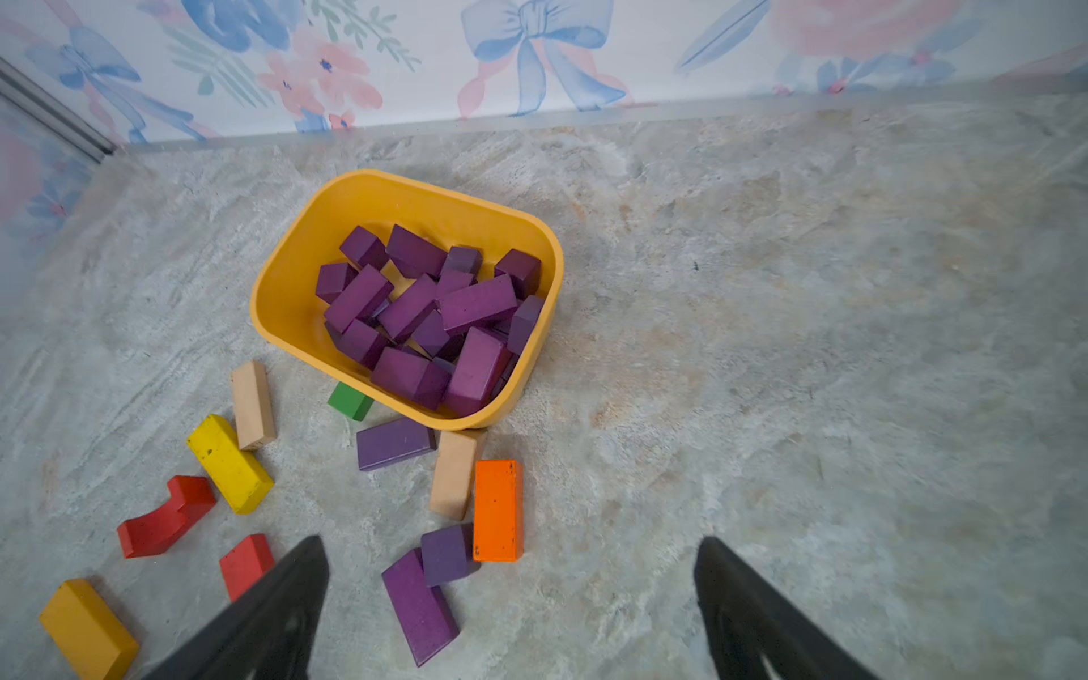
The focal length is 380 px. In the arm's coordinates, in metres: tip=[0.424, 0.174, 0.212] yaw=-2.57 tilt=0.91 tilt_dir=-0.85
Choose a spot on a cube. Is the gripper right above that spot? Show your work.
Cube: pixel (519, 263)
Spot straight below the gripper: (572, 539)
Error right in the image ≈ -0.029 m
Error up in the image ≈ 0.182 m
Image right, in the arm's axes = (cos(yaw), sin(yaw)) = (cos(-2.57), sin(-2.57)) = (-0.841, -0.541)
Image up, in the arm's axes = (-sin(yaw), cos(yaw)) = (0.541, -0.841)
Move = error right × image right + error up × image up = -0.029 × (-0.841, -0.541) + 0.182 × (0.541, -0.841) = (0.123, -0.137) m
New position = tip + move = (0.424, 0.174) + (0.123, -0.137) = (0.547, 0.037) m
Distance to move = √(0.123² + (-0.137)²) = 0.184 m
Lined up (within 0.02 m)? 0.184 ≥ 0.02, so no
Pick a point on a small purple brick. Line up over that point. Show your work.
Small purple brick: pixel (421, 607)
Spot straight below the gripper: (572, 539)
Error right in the image ≈ -0.103 m
Error up in the image ≈ -0.041 m
Image right, in the arm's axes = (cos(yaw), sin(yaw)) = (cos(-2.57), sin(-2.57)) = (-0.841, -0.541)
Image up, in the arm's axes = (-sin(yaw), cos(yaw)) = (0.541, -0.841)
Move = error right × image right + error up × image up = -0.103 × (-0.841, -0.541) + (-0.041) × (0.541, -0.841) = (0.064, 0.090) m
New position = tip + move = (0.424, 0.174) + (0.064, 0.090) = (0.488, 0.264) m
Distance to move = √(0.064² + 0.090²) = 0.110 m
Lined up before moving (within 0.02 m)? 0.110 ≥ 0.02, so no
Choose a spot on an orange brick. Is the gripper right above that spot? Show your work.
Orange brick: pixel (500, 544)
Spot straight below the gripper: (572, 539)
Error right in the image ≈ -0.045 m
Error up in the image ≈ -0.003 m
Image right, in the arm's axes = (cos(yaw), sin(yaw)) = (cos(-2.57), sin(-2.57)) = (-0.841, -0.541)
Image up, in the arm's axes = (-sin(yaw), cos(yaw)) = (0.541, -0.841)
Move = error right × image right + error up × image up = -0.045 × (-0.841, -0.541) + (-0.003) × (0.541, -0.841) = (0.036, 0.027) m
New position = tip + move = (0.424, 0.174) + (0.036, 0.027) = (0.460, 0.201) m
Distance to move = √(0.036² + 0.027²) = 0.045 m
Lined up (within 0.02 m)? 0.045 ≥ 0.02, so no
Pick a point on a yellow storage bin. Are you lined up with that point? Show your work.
Yellow storage bin: pixel (372, 199)
Spot straight below the gripper: (572, 539)
Error right in the image ≈ -0.169 m
Error up in the image ≈ 0.263 m
Image right, in the arm's axes = (cos(yaw), sin(yaw)) = (cos(-2.57), sin(-2.57)) = (-0.841, -0.541)
Image up, in the arm's axes = (-sin(yaw), cos(yaw)) = (0.541, -0.841)
Move = error right × image right + error up × image up = -0.169 × (-0.841, -0.541) + 0.263 × (0.541, -0.841) = (0.284, -0.130) m
New position = tip + move = (0.424, 0.174) + (0.284, -0.130) = (0.708, 0.044) m
Distance to move = √(0.284² + (-0.130)²) = 0.312 m
Lined up (within 0.02 m)? 0.312 ≥ 0.02, so no
